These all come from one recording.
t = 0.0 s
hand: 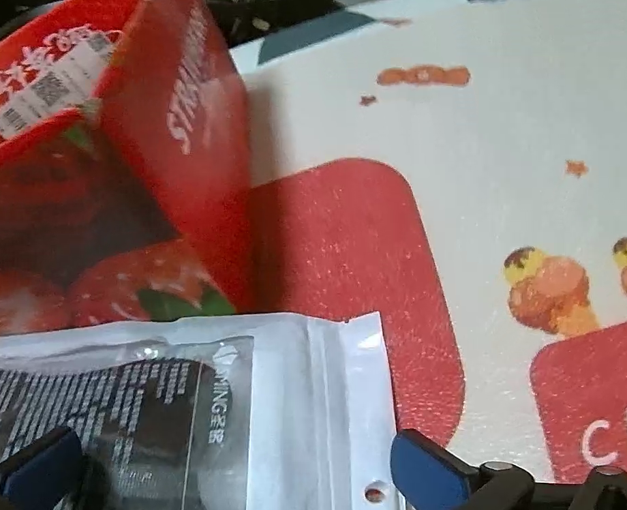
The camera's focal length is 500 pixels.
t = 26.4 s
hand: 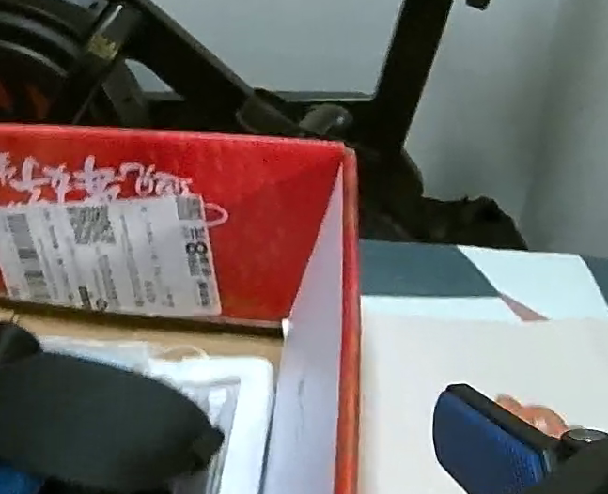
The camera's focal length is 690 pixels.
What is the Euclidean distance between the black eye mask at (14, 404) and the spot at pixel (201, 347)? 13.2 cm.
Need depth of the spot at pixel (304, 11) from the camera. 113.8 cm.
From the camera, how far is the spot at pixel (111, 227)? 36.7 cm.
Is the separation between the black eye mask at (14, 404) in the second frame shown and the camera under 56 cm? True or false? True.
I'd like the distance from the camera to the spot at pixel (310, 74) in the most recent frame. 119.4 cm.
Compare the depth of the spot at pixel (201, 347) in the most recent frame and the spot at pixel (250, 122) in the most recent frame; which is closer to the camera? The spot at pixel (201, 347) in the most recent frame.
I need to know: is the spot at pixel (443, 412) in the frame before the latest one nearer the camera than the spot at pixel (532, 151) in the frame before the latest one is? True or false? True.
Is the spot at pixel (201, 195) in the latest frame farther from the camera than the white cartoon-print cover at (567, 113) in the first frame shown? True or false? True.
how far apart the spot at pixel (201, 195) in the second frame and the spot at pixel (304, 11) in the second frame 86.7 cm.
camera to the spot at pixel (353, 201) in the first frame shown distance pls 25.7 cm.
